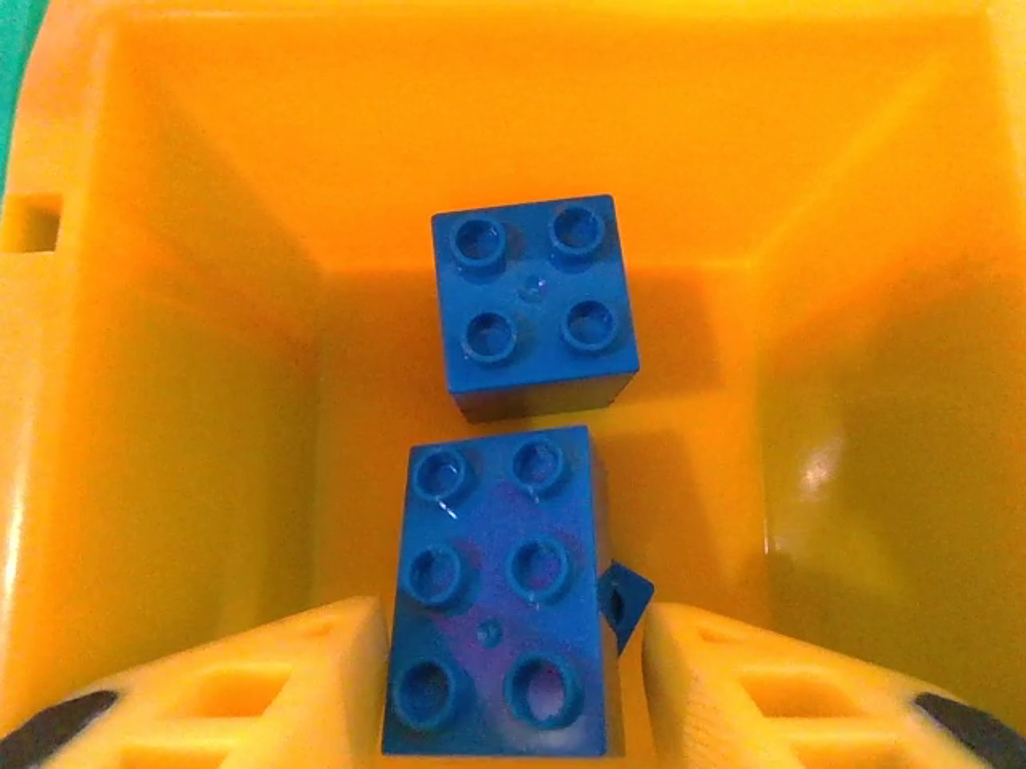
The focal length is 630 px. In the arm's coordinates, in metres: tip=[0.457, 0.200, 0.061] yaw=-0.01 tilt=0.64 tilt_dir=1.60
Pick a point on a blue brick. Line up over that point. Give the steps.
Blue brick: at (626, 591)
Going straight down, the gripper lands at: (516, 633)
Offset right in the picture ~ 0.018 m
Offset up in the picture ~ 0.005 m
Picture right, in the arm's axes = (cos(yaw), sin(yaw)) = (cos(-0.01), sin(-0.01)) = (1.000, -0.010)
Picture up, in the arm's axes = (-sin(yaw), cos(yaw)) = (0.010, 1.000)
Move = offset right * picture right + offset up * picture up = 0.018 * (1.000, -0.010) + 0.005 * (0.010, 1.000) = (0.018, 0.005) m
New position = tip + move = (0.457, 0.200) + (0.018, 0.005) = (0.475, 0.205) m
Length of the move = sqrt(0.018**2 + 0.005**2) = 0.019 m
Lined up to begin with (within 0.02 m)? 0.019 < 0.02, so yes
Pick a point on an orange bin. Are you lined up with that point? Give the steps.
Orange bin: at (233, 169)
Going straight down, the gripper lands at: (516, 633)
Offset right in the picture ~ -0.043 m
Offset up in the picture ~ 0.069 m
Picture right, in the arm's axes = (cos(yaw), sin(yaw)) = (cos(-0.01), sin(-0.01)) = (1.000, -0.010)
Picture up, in the arm's axes = (-sin(yaw), cos(yaw)) = (0.010, 1.000)
Move = offset right * picture right + offset up * picture up = -0.043 * (1.000, -0.010) + 0.069 * (0.010, 1.000) = (-0.042, 0.069) m
New position = tip + move = (0.457, 0.200) + (-0.042, 0.069) = (0.415, 0.269) m
Length of the move = sqrt((-0.042)**2 + 0.069**2) = 0.081 m
Lined up (within 0.02 m)? 0.081 >= 0.02, so no
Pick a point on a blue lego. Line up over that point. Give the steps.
Blue lego: at (533, 281)
Going straight down, the gripper lands at: (516, 633)
Offset right in the picture ~ 0.002 m
Offset up in the picture ~ 0.055 m
Picture right, in the arm's axes = (cos(yaw), sin(yaw)) = (cos(-0.01), sin(-0.01)) = (1.000, -0.010)
Picture up, in the arm's axes = (-sin(yaw), cos(yaw)) = (0.010, 1.000)
Move = offset right * picture right + offset up * picture up = 0.002 * (1.000, -0.010) + 0.055 * (0.010, 1.000) = (0.003, 0.055) m
New position = tip + move = (0.457, 0.200) + (0.003, 0.055) = (0.460, 0.255) m
Length of the move = sqrt(0.003**2 + 0.055**2) = 0.055 m
Lined up to begin with (within 0.02 m)? 0.055 >= 0.02, so no
